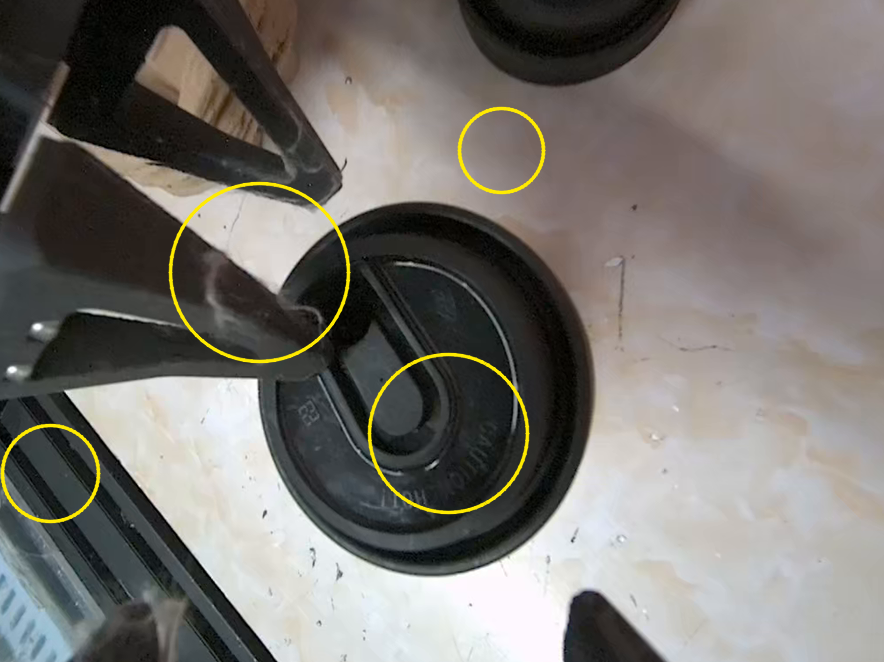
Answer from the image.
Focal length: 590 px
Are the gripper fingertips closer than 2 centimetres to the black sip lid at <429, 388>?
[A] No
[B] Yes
A
